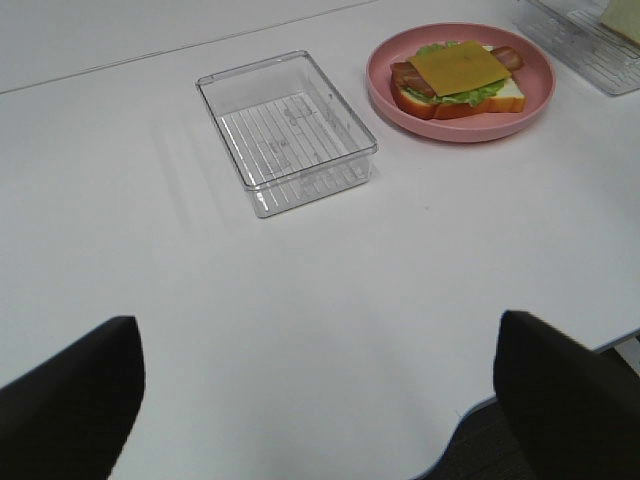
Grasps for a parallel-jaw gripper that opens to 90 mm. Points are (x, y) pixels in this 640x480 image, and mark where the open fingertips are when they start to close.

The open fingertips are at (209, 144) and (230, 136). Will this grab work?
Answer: Yes

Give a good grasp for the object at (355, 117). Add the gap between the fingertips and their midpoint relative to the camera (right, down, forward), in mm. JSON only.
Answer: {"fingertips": [[315, 119], [351, 103]], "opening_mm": 48, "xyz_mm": [17, -118, 544]}

